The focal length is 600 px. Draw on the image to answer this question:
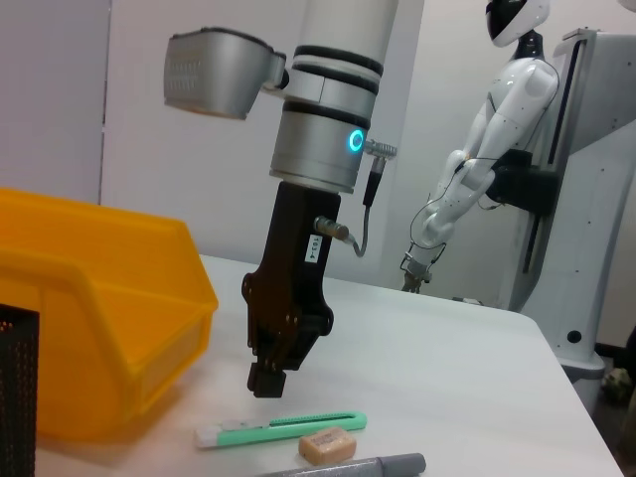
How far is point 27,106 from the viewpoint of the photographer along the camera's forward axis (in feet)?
2.214

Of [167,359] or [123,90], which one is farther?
[123,90]

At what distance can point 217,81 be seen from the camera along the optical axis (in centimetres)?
32.9

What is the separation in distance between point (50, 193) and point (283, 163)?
47.9cm

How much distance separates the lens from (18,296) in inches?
13.74

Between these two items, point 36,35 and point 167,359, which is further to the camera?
point 36,35

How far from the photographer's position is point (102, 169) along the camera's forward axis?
0.867m

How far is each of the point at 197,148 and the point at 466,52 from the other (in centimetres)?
187.2

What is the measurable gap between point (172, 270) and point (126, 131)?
0.448m

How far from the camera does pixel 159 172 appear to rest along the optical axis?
853 mm

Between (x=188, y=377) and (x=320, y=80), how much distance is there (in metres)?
0.255

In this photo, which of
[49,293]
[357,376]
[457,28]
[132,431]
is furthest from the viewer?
[457,28]

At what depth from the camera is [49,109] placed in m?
0.722

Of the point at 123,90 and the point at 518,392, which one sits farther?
the point at 123,90

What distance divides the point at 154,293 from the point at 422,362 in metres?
0.257

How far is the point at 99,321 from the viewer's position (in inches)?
13.40

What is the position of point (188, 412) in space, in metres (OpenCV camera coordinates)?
(-0.086, 0.120, 0.426)

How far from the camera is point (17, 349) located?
277 millimetres

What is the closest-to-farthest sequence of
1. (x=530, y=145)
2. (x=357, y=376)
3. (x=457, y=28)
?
1. (x=357, y=376)
2. (x=530, y=145)
3. (x=457, y=28)

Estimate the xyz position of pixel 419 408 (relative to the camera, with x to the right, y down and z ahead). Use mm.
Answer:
(85, 132, 478)

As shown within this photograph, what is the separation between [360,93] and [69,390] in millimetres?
247

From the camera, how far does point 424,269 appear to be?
2.059 m

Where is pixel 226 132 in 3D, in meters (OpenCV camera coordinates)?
(-0.116, -0.148, 0.824)
